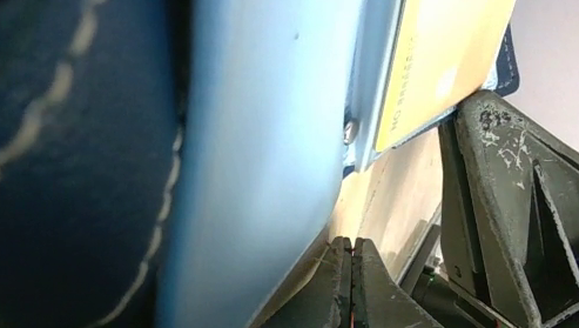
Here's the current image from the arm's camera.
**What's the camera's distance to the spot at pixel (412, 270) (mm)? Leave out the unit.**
350

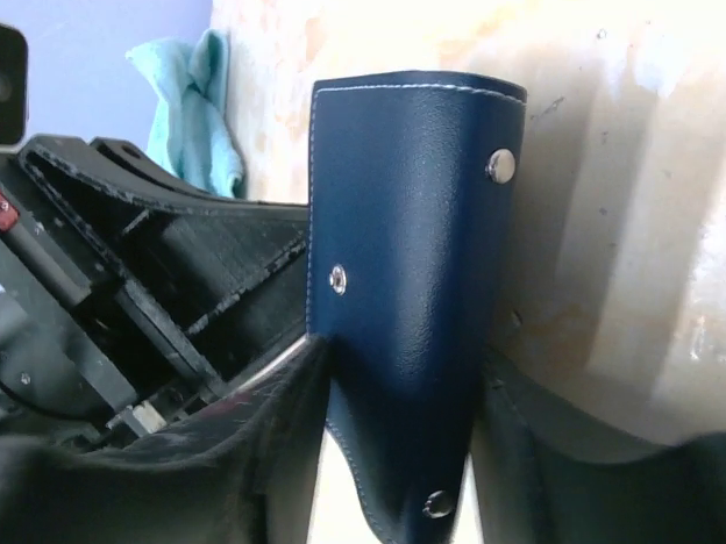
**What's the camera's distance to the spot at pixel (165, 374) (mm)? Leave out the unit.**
170

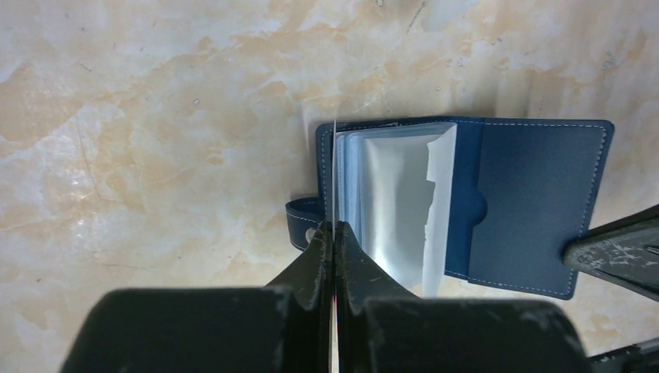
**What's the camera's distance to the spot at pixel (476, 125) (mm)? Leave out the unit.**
179

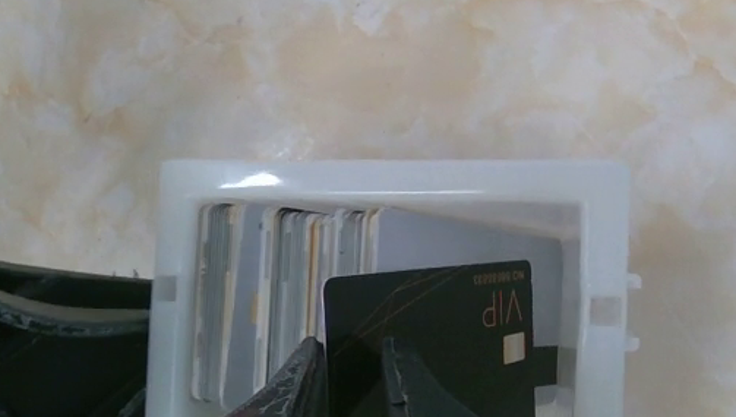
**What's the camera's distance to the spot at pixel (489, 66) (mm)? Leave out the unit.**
235

